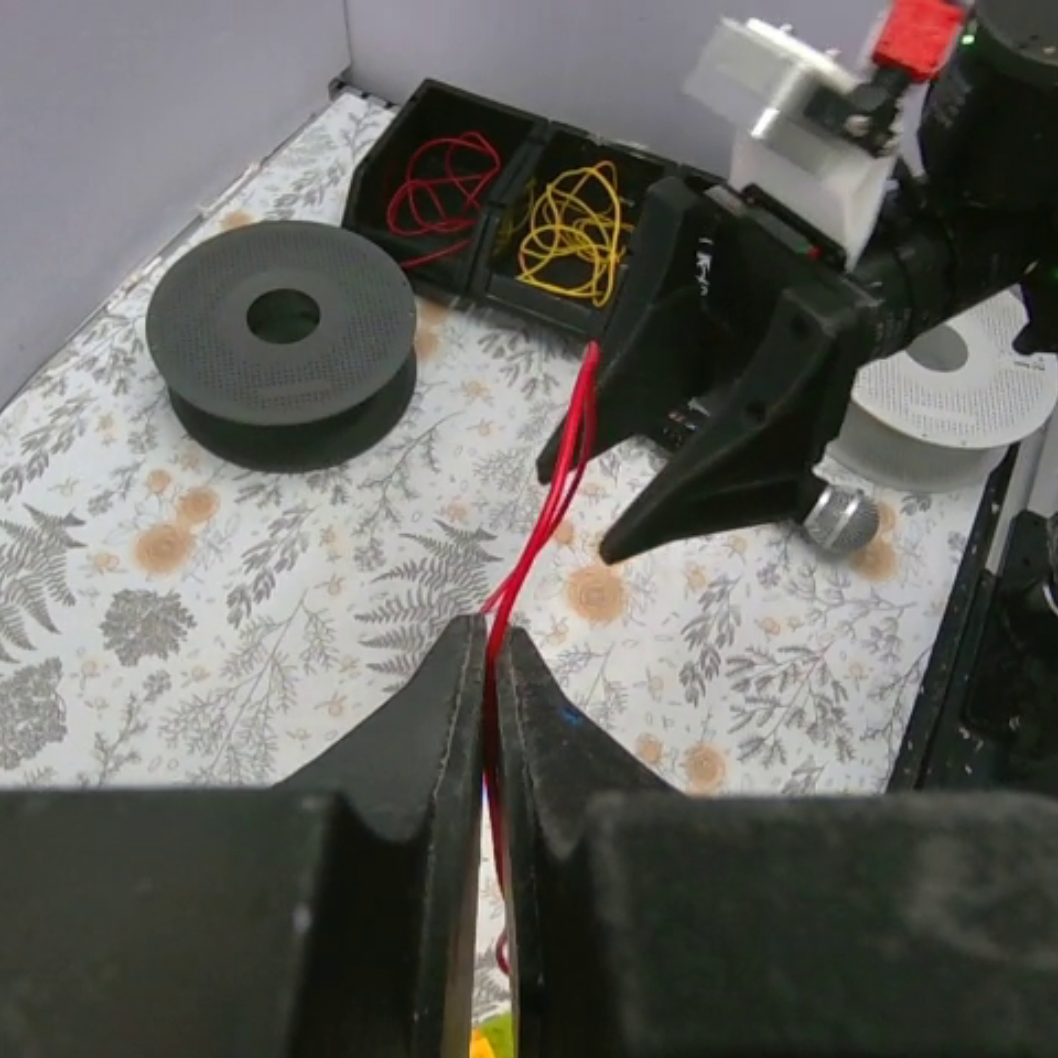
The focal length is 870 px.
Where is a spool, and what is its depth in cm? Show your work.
Location: (283, 325)
Edge pixels: (148, 346), (411, 346)
Apparent size = 411 − 148 = 263 px
Physical size ≈ 19.0 cm
Depth = focal length × physical size ÷ apparent size = 870 × 19.0 ÷ 263 = 62.9 cm
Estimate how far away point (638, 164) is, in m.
0.749
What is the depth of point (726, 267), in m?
0.309
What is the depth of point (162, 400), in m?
0.682
